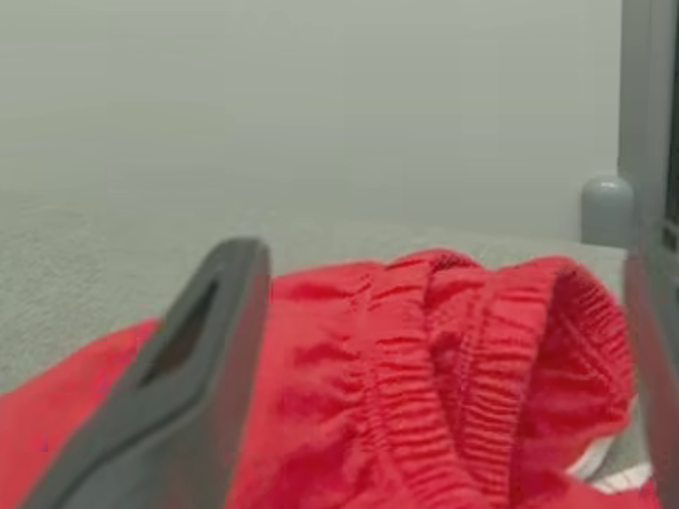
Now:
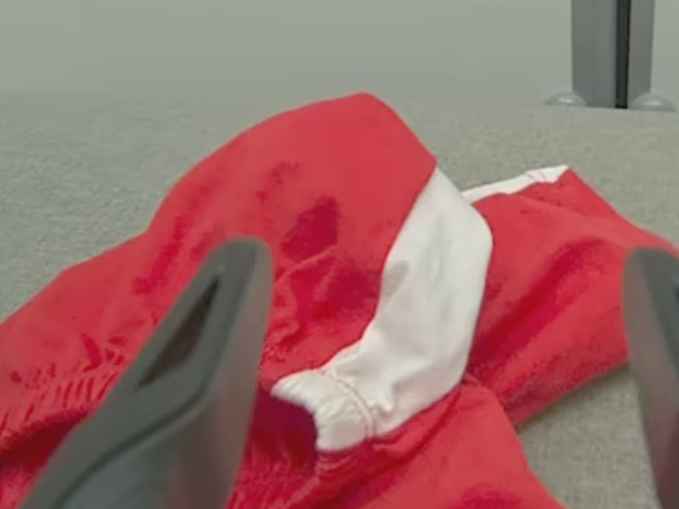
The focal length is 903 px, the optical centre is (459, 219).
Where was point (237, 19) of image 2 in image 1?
[233, 73]
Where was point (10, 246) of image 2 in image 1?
out of view
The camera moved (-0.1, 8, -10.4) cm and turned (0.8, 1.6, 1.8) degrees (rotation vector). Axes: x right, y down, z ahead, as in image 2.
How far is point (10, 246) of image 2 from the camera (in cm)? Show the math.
Same point in image 1: out of view, so can't triangulate
Estimated depth ≈ 35.0 cm
